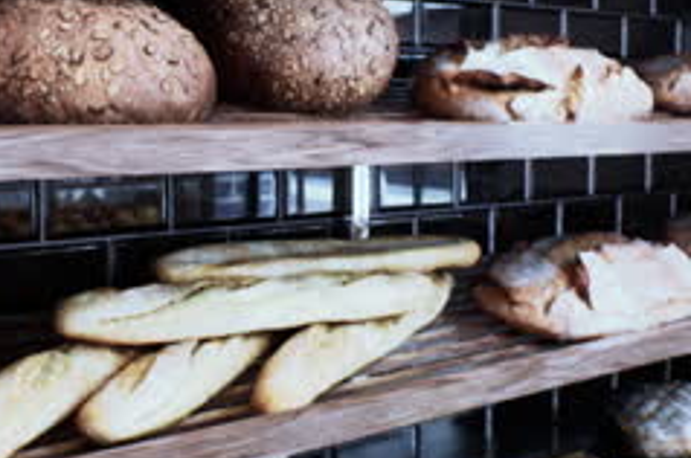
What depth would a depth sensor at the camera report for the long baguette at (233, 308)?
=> 111.3 centimeters
